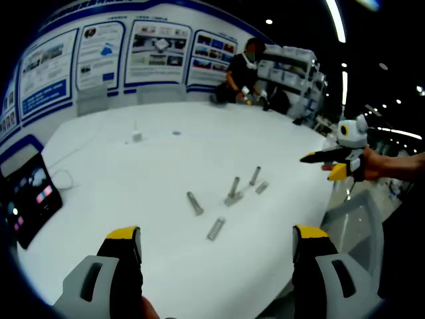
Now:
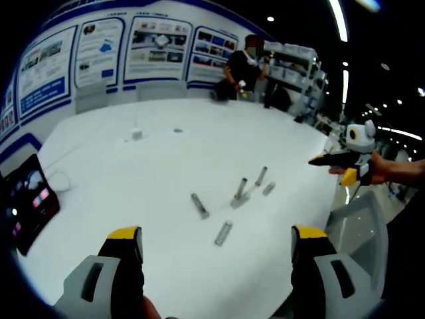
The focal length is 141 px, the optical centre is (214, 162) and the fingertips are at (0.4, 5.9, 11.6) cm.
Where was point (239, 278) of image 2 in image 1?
[231, 274]
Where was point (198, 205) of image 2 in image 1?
[193, 202]
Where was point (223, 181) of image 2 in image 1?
[218, 181]
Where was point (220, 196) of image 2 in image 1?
[214, 195]
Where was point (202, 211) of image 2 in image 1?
[196, 208]
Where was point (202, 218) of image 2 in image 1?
[196, 215]
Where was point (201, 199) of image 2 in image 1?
[197, 197]
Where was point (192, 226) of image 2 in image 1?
[186, 223]
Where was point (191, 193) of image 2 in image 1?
[187, 192]
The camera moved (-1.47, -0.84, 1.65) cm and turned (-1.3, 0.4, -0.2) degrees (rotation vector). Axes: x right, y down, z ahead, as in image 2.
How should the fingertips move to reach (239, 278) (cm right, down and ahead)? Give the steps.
Same point in image 1: (231, 274)
Lens distortion: too large to triangulate
Depth ≈ 16.7 cm
Right of the camera ≈ 3.9 cm
Down from the camera ≈ 18.6 cm
From the fingertips = (right, down, depth) - fingertips = (3.9, 18.6, 16.7) - (0.4, 5.9, 11.6) = (3.5, 12.7, 5.1) cm
Between the fingers? no
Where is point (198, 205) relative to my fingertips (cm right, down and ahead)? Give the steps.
Same point in image 1: (193, 202)
Lens distortion: small
With the camera's turn undone = (193, 202) rotated by (1.3, -0.4, 0.2) degrees = (192, 199)
Disparity in x = 192 - 198 = -6 px, too small to triangulate
Depth ≈ 26.7 cm
Right of the camera ≈ -3.1 cm
Down from the camera ≈ 8.3 cm
From the fingertips = (right, down, depth) - fingertips = (-3.1, 8.3, 26.7) - (0.4, 5.9, 11.6) = (-3.5, 2.4, 15.1) cm
Between the fingers? no
